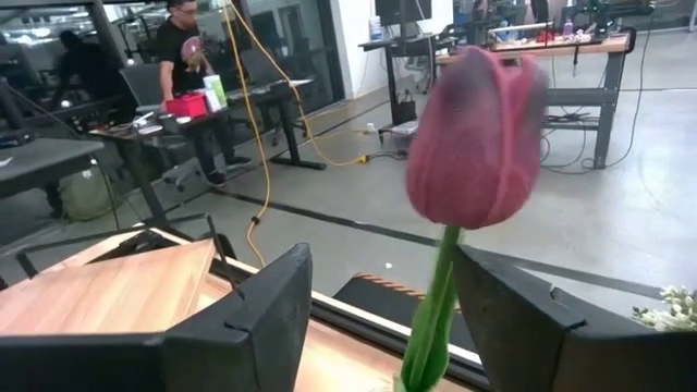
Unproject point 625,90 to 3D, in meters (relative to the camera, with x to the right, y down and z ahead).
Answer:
(3.050, -1.200, 3.939)

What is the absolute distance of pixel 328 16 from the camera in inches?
194.53

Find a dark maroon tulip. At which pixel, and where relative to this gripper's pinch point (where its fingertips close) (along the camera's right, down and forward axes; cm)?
(474, 136), offset (2.3, -3.6, -0.9)

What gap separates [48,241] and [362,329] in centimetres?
329.8

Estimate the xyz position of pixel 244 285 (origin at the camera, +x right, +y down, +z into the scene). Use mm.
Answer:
(-24, 19, 76)

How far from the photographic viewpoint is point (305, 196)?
2.798 m

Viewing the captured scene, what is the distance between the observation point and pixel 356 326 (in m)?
0.436

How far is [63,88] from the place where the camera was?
2.850 m

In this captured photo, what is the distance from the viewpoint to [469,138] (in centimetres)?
10.1

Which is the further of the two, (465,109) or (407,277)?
(407,277)

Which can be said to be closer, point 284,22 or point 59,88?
point 59,88

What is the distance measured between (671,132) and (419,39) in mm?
2195

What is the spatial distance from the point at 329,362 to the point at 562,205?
87.01 inches

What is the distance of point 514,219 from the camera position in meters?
2.128

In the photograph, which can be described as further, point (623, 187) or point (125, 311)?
point (623, 187)

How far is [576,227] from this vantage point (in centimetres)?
195.8

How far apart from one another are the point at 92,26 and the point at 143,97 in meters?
0.657

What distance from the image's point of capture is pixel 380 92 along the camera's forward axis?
18.333 feet

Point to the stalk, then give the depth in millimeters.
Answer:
[430,316], 116 millimeters
